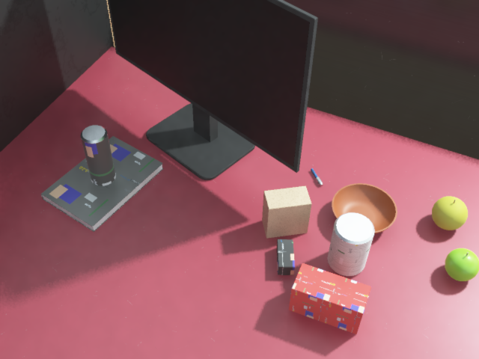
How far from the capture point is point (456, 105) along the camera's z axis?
5.072 ft

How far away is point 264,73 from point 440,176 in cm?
50.5

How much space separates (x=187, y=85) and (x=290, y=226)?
15.06 inches

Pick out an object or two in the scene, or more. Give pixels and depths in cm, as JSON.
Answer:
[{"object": "monitor", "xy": [223, 75], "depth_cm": 121.3}, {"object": "book", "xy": [106, 198], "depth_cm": 128.0}]

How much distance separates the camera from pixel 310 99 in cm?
174.5

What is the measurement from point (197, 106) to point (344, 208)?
1.271 ft

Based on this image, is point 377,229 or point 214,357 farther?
point 377,229

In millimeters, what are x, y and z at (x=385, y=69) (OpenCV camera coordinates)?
(375, -283, 1566)

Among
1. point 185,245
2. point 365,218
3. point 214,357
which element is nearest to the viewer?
point 214,357

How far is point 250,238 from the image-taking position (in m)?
1.235

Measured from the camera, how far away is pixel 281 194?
3.921 feet

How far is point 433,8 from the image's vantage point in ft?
4.595

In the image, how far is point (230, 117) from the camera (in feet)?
4.186

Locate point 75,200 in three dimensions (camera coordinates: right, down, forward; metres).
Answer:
(-0.343, 0.044, 1.275)

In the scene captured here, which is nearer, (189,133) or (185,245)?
(185,245)

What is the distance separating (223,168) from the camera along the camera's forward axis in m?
1.354

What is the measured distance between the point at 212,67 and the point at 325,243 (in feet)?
1.377

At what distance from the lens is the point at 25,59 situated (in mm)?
1368
